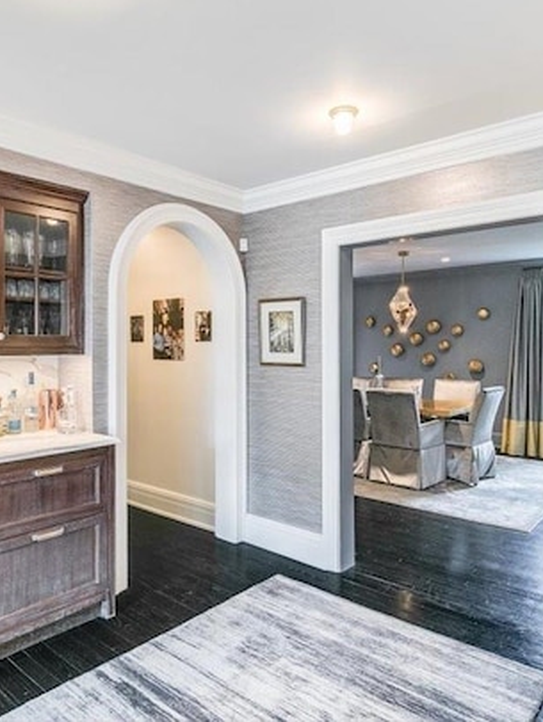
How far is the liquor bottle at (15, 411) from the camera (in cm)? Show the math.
Edges: (14, 388), (14, 434)
Real span ≈ 26.1 cm
Apparent span = 434 − 388 = 46 px
Focal length ≈ 550 px
Depth = focal length × real span / apparent span = 550 × 26.1 / 46 = 312.1 cm
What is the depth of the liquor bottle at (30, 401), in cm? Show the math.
Edges: (31, 370), (31, 432)
Real span ≈ 36.1 cm
Apparent span = 432 − 370 = 62 px
Depth = focal length × real span / apparent span = 550 × 36.1 / 62 = 320.2 cm
